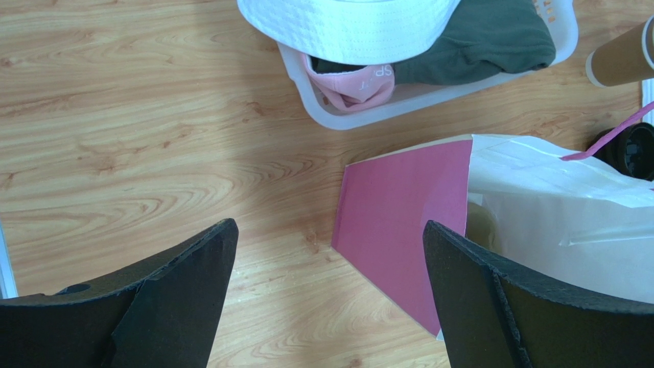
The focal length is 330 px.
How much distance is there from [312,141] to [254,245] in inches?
5.88

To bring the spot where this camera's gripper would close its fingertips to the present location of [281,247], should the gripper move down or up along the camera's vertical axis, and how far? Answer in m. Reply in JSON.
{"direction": "down", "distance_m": 0.057}

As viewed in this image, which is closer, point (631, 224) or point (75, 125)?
point (631, 224)

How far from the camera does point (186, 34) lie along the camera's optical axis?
0.397 meters

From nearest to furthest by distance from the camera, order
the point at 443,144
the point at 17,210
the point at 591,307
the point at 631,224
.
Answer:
the point at 591,307, the point at 443,144, the point at 631,224, the point at 17,210

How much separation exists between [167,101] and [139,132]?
48 millimetres

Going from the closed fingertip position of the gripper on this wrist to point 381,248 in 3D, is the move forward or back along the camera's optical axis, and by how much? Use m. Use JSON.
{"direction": "forward", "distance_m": 0.106}

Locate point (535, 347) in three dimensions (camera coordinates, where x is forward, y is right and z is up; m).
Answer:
(0.068, 0.042, -0.033)

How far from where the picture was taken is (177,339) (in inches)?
3.63

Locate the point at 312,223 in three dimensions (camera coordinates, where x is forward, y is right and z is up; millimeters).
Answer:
(425, -24, -47)

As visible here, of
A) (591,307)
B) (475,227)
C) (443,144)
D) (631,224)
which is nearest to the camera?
(591,307)

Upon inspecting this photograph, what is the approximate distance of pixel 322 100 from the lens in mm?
332

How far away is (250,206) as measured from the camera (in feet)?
1.342

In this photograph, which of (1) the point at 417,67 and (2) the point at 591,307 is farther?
(1) the point at 417,67

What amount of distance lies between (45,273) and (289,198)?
27.9cm

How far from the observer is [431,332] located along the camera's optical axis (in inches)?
6.85

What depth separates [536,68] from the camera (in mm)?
340

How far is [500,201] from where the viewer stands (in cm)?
42.9

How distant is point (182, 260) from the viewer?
0.313ft

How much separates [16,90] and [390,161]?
16.13 inches

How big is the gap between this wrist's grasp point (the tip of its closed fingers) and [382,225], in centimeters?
12.0

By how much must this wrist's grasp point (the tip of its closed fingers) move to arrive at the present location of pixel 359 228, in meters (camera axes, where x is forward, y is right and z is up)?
(0.168, 0.028, -0.020)

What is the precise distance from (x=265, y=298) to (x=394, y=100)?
27.9cm

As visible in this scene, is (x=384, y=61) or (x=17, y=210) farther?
(x=17, y=210)

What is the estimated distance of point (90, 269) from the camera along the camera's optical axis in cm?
36.9

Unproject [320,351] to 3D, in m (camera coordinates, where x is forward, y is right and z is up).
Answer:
(0.423, -0.014, -0.210)

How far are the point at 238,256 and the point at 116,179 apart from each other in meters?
0.165
